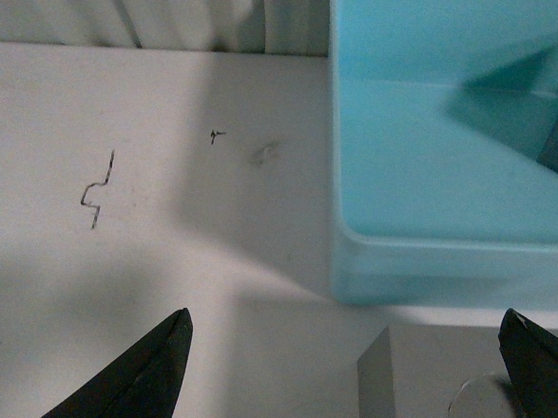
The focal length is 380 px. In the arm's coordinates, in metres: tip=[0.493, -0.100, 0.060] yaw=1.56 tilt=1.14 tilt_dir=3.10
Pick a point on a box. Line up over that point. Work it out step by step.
Box: at (451, 90)
Where the gripper would land: (296, 410)
Gap right in the image ~ 0.136 m
Gap up in the image ~ 0.274 m
Image right, in the arm's axes = (cos(yaw), sin(yaw)) = (cos(1.56), sin(1.56)) = (0.011, 1.000)
Image up, in the arm's axes = (-sin(yaw), cos(yaw)) = (-1.000, 0.011)
Move = gap right * image right + gap up * image up = 0.136 * (0.011, 1.000) + 0.274 * (-1.000, 0.011) = (-0.273, 0.139) m
Goal = tip + move = (0.493, -0.100) + (-0.273, 0.139) = (0.220, 0.039) m
Distance to move = sqrt((-0.273)**2 + 0.139**2) = 0.306 m
Already lined up (within 0.02 m)? 0.306 >= 0.02, so no
